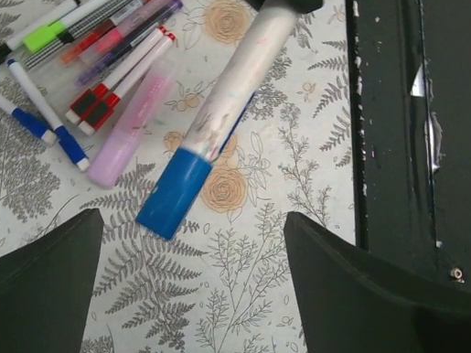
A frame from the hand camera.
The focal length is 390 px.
Lateral shift needed to align the end effector with the blue cap at pixel column 167, row 205 in meters?
Answer:
0.009 meters left.
